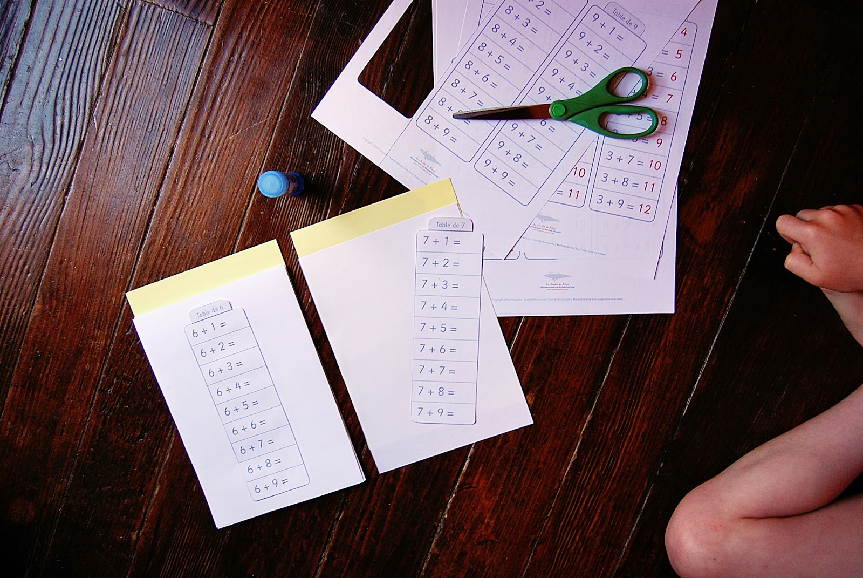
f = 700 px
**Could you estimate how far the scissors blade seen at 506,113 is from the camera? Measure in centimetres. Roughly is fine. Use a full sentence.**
The estimated depth of the scissors blade seen at 506,113 from the camera is 60cm.

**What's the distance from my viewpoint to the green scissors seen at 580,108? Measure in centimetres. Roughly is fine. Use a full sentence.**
The distance between the lens and the green scissors seen at 580,108 is 60cm.

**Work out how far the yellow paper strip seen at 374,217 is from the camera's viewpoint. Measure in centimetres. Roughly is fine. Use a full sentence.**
By my estimate, the yellow paper strip seen at 374,217 is 61cm from the camera.

